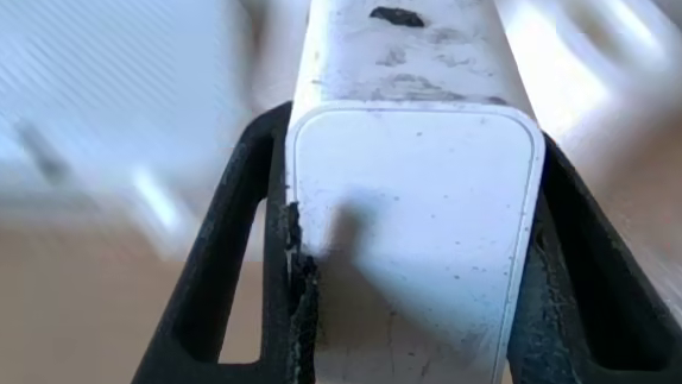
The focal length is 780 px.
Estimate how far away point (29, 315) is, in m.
0.325
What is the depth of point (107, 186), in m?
0.339
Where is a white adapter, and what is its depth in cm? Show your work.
Location: (415, 140)
Opposite edges: (290, 198), (534, 210)
Span in the image = √((534 − 290)² + (210 − 198)²) = 244 px
Real span ≈ 2.9 cm
Depth = focal length × real span ÷ span in the image = 780 × 2.9 ÷ 244 = 9.3 cm
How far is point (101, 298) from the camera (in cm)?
33.5
